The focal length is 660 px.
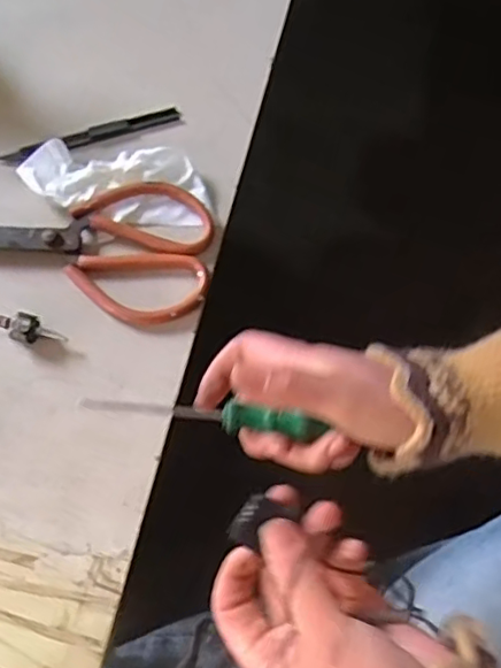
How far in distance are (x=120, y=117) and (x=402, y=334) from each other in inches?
27.93

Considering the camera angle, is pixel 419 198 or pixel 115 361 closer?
pixel 115 361

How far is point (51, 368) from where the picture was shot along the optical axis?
446mm

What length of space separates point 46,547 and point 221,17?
0.44 m

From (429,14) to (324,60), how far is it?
160 millimetres

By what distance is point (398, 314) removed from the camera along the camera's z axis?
109.5cm

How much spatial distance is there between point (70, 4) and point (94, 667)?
498 mm

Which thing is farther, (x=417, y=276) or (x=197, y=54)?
(x=417, y=276)

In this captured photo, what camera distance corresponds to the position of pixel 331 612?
11.53 inches

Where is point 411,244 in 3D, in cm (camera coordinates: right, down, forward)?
(25.5, -14.1, 104.2)

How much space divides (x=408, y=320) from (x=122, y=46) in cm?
70.2

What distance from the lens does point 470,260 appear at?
1.03 meters

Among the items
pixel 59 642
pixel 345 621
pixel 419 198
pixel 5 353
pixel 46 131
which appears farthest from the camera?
pixel 419 198

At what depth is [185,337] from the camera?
1.494 feet

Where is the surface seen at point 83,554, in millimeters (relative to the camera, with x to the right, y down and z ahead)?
(-103, 135, 407)

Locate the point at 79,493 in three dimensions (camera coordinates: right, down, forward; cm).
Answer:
(-10.8, 10.1, 41.9)

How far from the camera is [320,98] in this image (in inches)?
36.72

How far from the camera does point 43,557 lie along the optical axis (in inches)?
15.96

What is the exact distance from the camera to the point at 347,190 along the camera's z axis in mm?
1014

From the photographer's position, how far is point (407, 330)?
109.9 centimetres

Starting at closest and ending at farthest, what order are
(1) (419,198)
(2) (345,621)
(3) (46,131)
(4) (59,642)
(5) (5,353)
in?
(2) (345,621) < (4) (59,642) < (5) (5,353) < (3) (46,131) < (1) (419,198)

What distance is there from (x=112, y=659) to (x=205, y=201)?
41.1 centimetres

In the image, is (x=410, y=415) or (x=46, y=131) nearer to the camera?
(x=410, y=415)
